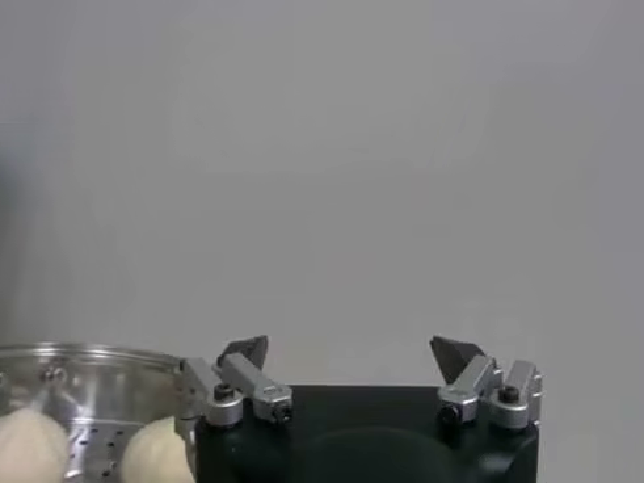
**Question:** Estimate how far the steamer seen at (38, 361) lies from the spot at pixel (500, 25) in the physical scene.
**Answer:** About 24.5 in apart.

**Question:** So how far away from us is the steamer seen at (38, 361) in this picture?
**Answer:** That's 15.4 in.

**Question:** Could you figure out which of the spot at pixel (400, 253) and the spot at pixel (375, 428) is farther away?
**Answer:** The spot at pixel (400, 253) is further.

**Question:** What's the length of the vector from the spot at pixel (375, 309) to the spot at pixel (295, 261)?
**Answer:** Close to 5.5 in.

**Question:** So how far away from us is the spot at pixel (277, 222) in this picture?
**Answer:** Close to 25.1 in.

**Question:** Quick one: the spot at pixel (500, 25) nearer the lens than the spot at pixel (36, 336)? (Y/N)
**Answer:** Y

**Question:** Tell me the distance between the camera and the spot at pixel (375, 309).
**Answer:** About 21.3 in.

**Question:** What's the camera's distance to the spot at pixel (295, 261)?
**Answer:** Depth: 24.1 in.

